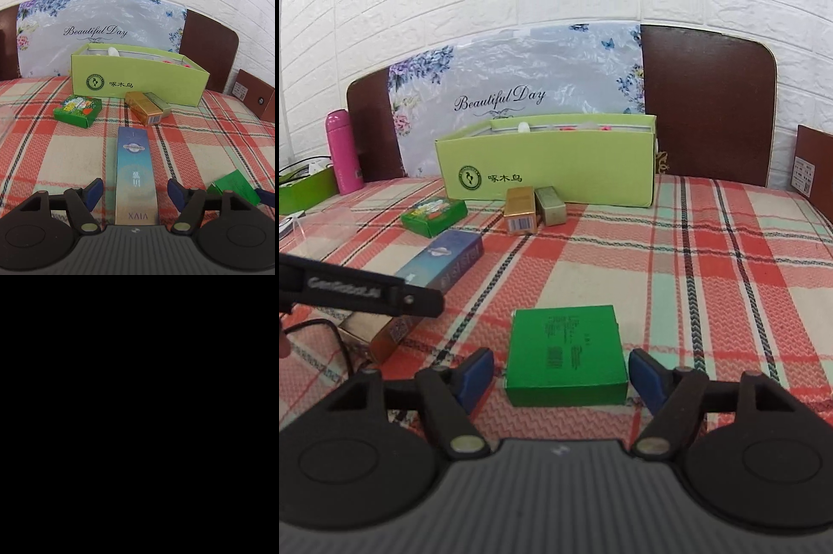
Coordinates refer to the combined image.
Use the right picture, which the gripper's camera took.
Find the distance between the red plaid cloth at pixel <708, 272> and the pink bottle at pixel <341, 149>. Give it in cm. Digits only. 71.9
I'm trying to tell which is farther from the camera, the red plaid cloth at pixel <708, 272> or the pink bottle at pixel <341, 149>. pink bottle
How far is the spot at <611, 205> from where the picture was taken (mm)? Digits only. 359
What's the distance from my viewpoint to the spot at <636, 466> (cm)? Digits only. 5.0
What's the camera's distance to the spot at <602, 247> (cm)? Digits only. 28.9
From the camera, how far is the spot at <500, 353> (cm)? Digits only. 18.8
